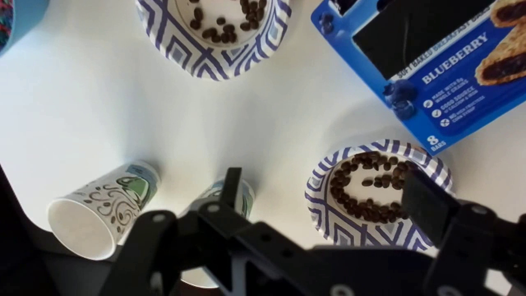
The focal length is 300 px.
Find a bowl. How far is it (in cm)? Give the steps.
Pixel: (220, 61)
Edge pixels: (151, 40), (281, 40)
Size in pixels = 281 − 151 = 130 px
Actual size ≈ 12.9 cm
Distance from the camera = focal length × actual size ÷ size in pixels = 300 × 12.9 ÷ 130 = 29.8 cm
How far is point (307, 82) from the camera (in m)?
0.306
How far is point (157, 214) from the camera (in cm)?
10.7
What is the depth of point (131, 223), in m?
0.360
